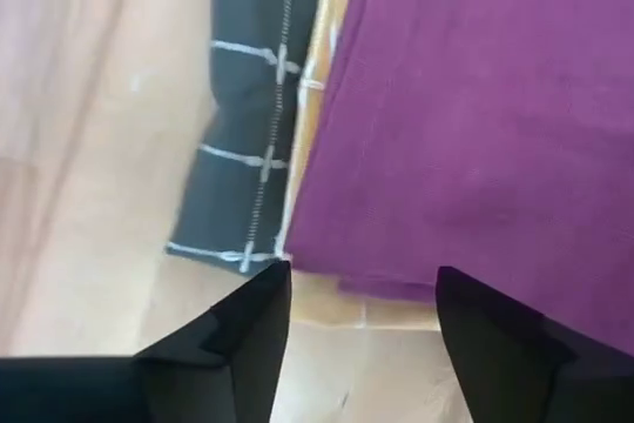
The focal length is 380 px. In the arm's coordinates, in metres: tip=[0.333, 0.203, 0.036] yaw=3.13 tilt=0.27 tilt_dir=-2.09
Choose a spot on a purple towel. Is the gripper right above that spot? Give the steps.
Purple towel: at (517, 142)
Spot straight below the gripper: (348, 254)
Error right in the picture ≈ 0.063 m
Error up in the picture ≈ 0.042 m
Picture right, in the arm's axes = (cos(yaw), sin(yaw)) = (cos(3.13), sin(3.13)) = (-1.000, 0.012)
Picture up, in the arm's axes = (-sin(yaw), cos(yaw)) = (-0.012, -1.000)
Move = error right × picture right + error up × picture up = 0.063 × (-1.000, 0.012) + 0.042 × (-0.012, -1.000) = (-0.064, -0.041) m
New position = tip + move = (0.333, 0.203) + (-0.064, -0.041) = (0.269, 0.162) m
Distance to move = √((-0.064)² + (-0.041)²) = 0.076 m
Lined up (within 0.02 m)? 0.076 ≥ 0.02, so no
